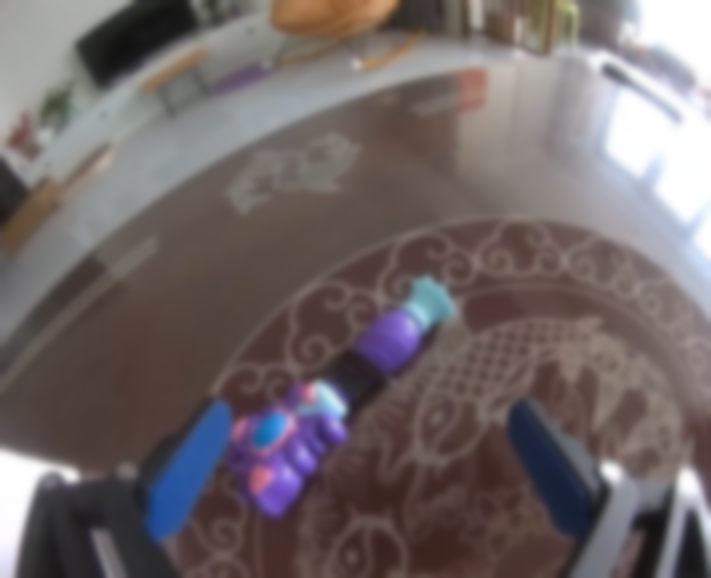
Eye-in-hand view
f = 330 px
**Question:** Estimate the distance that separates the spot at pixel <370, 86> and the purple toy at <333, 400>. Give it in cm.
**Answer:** ~163 cm

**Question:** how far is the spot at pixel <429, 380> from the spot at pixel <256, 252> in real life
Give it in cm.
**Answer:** Somewhere around 12 cm.

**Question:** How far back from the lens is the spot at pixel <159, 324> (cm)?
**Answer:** It's about 18 cm away.

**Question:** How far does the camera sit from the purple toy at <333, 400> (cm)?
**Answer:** Close to 11 cm.

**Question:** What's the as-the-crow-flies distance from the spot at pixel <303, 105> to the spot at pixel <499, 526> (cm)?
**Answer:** About 163 cm apart.

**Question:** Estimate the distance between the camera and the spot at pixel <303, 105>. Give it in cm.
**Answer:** 138 cm.

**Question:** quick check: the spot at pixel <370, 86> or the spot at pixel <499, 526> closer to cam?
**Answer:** The spot at pixel <499, 526> is closer to the camera.

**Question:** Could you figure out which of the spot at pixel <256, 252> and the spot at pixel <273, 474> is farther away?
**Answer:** The spot at pixel <256, 252>.

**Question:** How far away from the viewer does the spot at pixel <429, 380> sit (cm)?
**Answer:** It's roughly 14 cm from the lens.

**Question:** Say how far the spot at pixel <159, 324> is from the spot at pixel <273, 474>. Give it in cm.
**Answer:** Looks like 14 cm.

